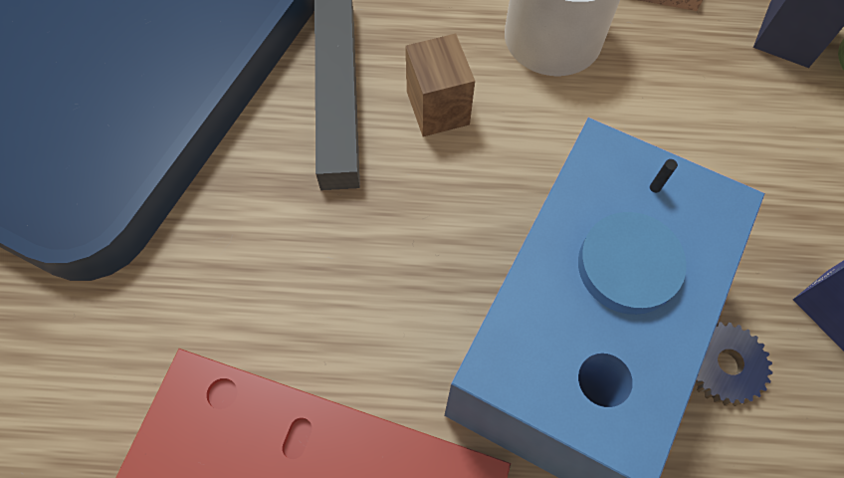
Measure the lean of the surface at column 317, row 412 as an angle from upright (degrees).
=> 90 deg
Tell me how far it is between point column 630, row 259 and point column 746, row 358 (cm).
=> 10 centimetres
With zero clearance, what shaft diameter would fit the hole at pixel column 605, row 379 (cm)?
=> 2 centimetres
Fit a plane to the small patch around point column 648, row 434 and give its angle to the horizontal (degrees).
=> 0 deg
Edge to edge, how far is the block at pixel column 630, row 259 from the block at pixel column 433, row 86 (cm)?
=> 6 centimetres
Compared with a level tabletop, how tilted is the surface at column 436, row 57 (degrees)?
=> 0 deg
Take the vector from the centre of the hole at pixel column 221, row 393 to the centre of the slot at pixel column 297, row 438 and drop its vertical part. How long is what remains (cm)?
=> 4 centimetres
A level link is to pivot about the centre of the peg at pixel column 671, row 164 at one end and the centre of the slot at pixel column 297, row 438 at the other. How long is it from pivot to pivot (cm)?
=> 17 centimetres
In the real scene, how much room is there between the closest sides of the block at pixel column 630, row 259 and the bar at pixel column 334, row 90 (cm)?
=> 9 centimetres
